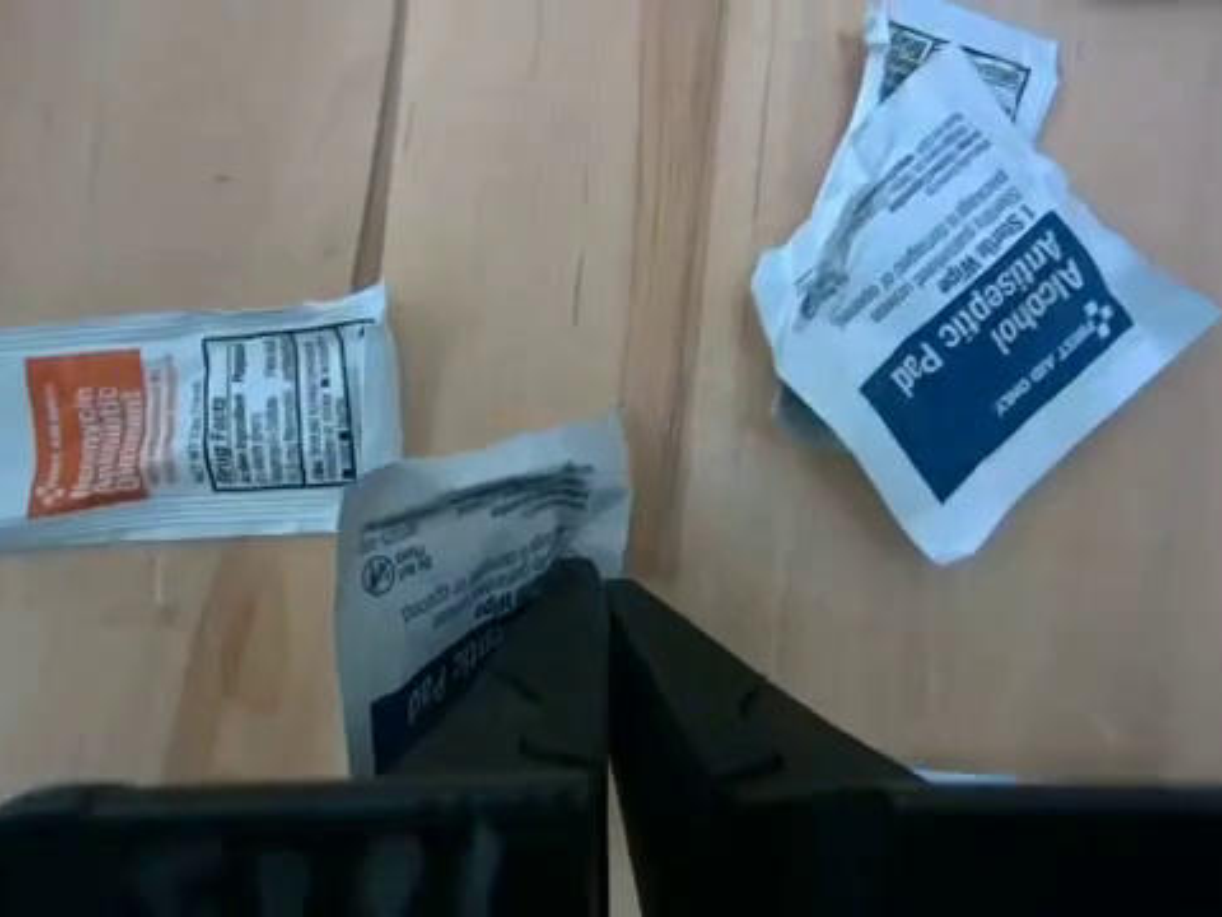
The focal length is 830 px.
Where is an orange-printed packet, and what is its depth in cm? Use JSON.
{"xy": [171, 436], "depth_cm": 11.0}
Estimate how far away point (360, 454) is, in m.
0.110
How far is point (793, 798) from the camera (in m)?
0.051
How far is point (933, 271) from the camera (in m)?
0.109
